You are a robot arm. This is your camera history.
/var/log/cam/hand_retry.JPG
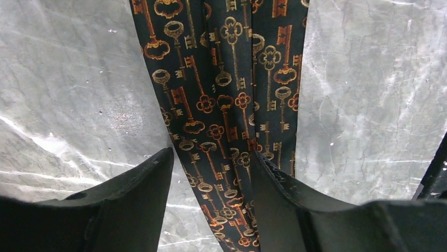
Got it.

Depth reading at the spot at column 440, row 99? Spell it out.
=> fifteen centimetres
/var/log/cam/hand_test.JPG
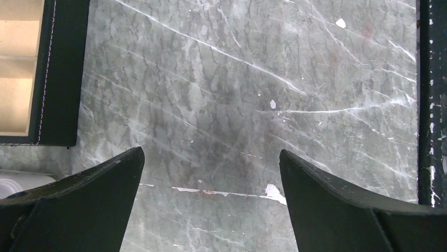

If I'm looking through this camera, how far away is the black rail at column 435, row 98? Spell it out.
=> twenty-two centimetres
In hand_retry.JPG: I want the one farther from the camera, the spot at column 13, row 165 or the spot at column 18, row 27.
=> the spot at column 13, row 165
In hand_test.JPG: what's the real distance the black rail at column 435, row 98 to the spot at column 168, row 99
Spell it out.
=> twenty-five centimetres
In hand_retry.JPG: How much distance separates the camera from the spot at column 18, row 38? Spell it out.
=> eleven centimetres
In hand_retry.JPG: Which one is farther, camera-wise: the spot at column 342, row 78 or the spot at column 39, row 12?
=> the spot at column 342, row 78
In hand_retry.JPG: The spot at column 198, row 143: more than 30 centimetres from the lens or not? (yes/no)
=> no
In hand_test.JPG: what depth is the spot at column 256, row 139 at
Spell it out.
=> twenty-two centimetres
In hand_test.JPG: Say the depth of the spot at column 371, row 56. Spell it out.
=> twenty-three centimetres
